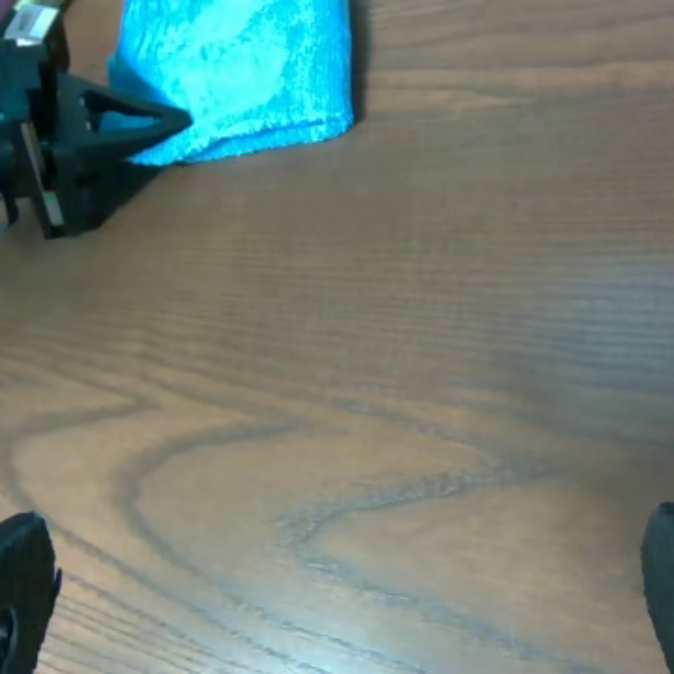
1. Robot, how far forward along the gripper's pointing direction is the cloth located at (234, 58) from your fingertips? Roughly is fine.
32cm
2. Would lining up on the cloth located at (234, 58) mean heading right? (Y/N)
N
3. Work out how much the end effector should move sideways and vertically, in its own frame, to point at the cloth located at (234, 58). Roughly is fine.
6cm to the left; 7cm up
